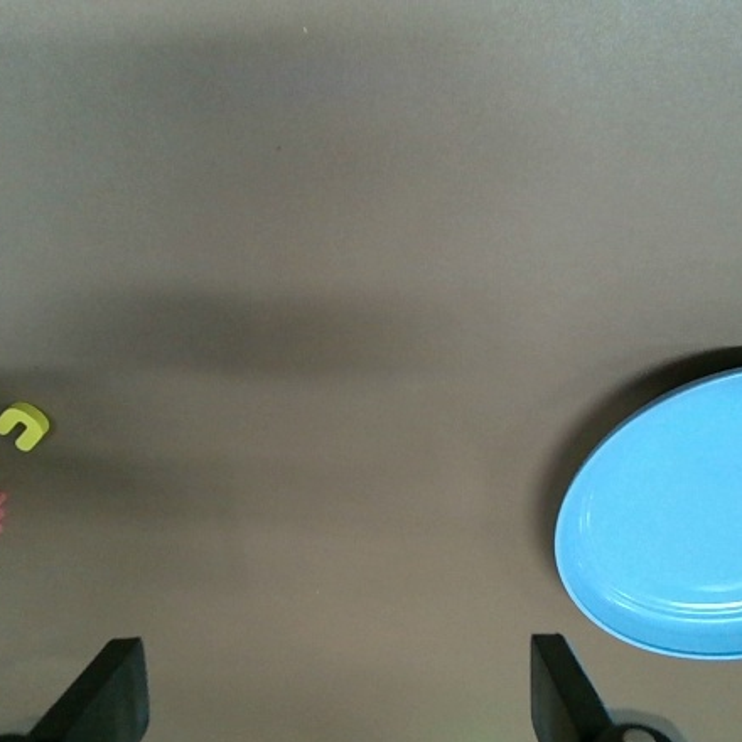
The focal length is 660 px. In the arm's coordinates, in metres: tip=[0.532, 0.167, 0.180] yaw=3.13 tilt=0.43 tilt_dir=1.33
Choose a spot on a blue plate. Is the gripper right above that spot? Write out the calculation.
Blue plate: pixel (741, 521)
Where the gripper would land: (394, 340)
Error right in the image: about 0.190 m
Error up in the image: about -0.101 m
Image right, in the arm's axes = (cos(yaw), sin(yaw)) = (cos(3.13), sin(3.13)) = (-1.000, 0.012)
Image up, in the arm's axes = (-sin(yaw), cos(yaw)) = (-0.012, -1.000)
Move = error right * image right + error up * image up = 0.190 * (-1.000, 0.012) + (-0.101) * (-0.012, -1.000) = (-0.189, 0.103) m
Goal = tip + move = (0.532, 0.167) + (-0.189, 0.103) = (0.343, 0.270) m
Distance to move = sqrt((-0.189)^2 + 0.103^2) = 0.215 m
Lined up (within 0.02 m)? 0.215 >= 0.02, so no
